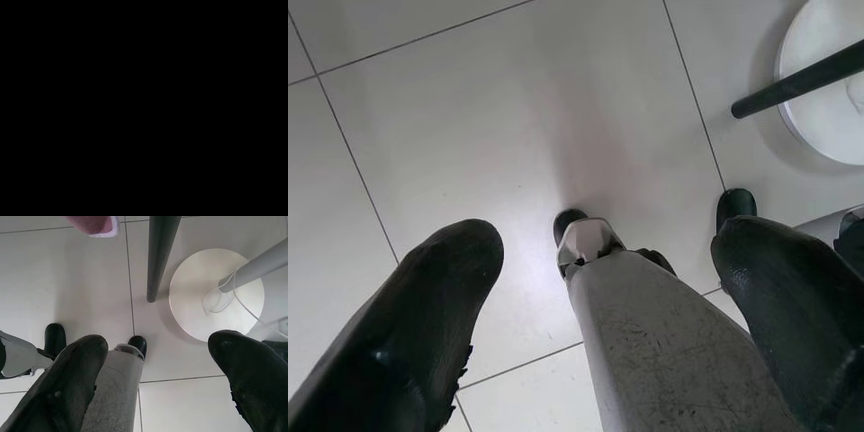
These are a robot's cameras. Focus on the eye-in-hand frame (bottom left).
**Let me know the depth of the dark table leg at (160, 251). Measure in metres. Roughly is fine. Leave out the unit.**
0.20

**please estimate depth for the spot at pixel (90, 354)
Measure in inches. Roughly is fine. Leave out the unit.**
3

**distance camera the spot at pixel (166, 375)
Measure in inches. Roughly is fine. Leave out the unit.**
25

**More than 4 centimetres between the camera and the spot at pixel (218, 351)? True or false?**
true

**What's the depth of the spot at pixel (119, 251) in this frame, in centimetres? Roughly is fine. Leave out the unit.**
64

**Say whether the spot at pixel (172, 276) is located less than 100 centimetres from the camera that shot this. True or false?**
true

